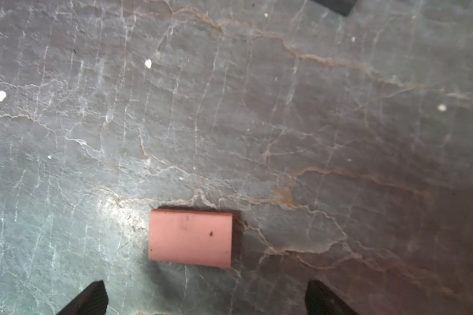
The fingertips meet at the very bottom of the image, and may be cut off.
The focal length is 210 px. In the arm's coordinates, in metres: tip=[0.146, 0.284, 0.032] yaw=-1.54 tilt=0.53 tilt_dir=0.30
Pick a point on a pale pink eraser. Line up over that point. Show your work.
Pale pink eraser: at (189, 237)
Going straight down, the gripper lands at: (213, 274)
Error right in the picture ≈ -0.011 m
Error up in the picture ≈ 0.021 m
Picture right, in the arm's axes = (cos(yaw), sin(yaw)) = (cos(-1.54), sin(-1.54)) = (0.031, -1.000)
Picture up, in the arm's axes = (-sin(yaw), cos(yaw)) = (1.000, 0.031)
Move = error right × picture right + error up × picture up = -0.011 × (0.031, -1.000) + 0.021 × (1.000, 0.031) = (0.021, 0.012) m
Goal = tip + move = (0.146, 0.284) + (0.021, 0.012) = (0.167, 0.296) m
Distance to move = √(0.021² + 0.012²) = 0.024 m
Lined up before moving (within 0.02 m)? 0.024 ≥ 0.02, so no
